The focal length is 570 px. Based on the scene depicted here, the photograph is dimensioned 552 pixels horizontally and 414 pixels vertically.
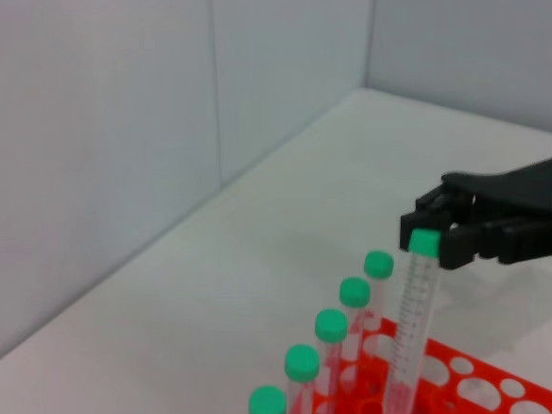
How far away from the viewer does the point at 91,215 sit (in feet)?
1.709

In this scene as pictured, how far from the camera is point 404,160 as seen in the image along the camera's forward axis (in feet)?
2.491

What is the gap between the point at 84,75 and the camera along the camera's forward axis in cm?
45.8

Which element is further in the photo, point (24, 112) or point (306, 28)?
point (306, 28)

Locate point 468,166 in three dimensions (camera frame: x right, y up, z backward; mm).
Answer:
(248, 52, -750)

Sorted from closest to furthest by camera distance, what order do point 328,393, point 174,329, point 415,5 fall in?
point 328,393 < point 174,329 < point 415,5

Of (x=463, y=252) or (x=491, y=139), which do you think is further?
(x=491, y=139)

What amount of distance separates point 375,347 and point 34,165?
0.298m

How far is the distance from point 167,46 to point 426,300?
33.2 cm

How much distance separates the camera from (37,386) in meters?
0.462

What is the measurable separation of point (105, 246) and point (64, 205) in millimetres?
75

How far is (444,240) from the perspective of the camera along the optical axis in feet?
1.053

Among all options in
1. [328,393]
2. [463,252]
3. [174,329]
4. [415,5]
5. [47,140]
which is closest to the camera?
[463,252]

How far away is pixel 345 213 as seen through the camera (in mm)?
660

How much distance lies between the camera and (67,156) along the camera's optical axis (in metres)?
0.473

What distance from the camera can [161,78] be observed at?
21.00 inches

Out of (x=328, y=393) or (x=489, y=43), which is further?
(x=489, y=43)

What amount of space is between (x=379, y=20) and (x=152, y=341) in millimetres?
607

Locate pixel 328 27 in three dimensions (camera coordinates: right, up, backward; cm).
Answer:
(7.0, 23.9, -77.1)

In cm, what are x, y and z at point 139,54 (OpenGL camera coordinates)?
(-11.8, 13.2, -49.9)

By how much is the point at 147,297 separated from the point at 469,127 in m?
0.536

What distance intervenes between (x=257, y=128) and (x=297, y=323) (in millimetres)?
279

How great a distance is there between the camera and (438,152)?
2.553ft
